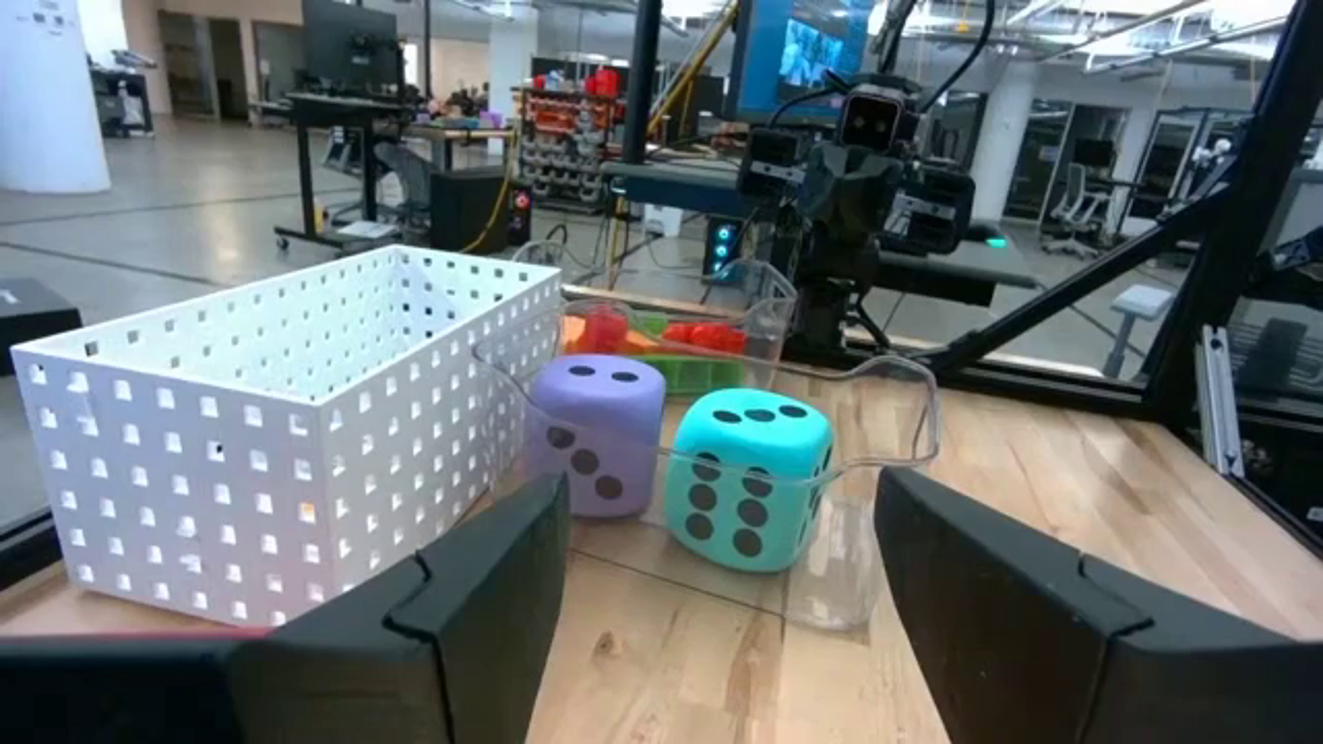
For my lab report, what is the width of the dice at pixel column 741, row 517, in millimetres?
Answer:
My estimate is 84 millimetres.
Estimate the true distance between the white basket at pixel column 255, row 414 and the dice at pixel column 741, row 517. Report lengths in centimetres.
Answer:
About 23.7 centimetres.
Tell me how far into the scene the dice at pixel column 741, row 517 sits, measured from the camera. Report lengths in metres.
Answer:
It's about 0.367 metres away.
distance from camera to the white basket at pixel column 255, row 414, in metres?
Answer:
0.263 metres or so.
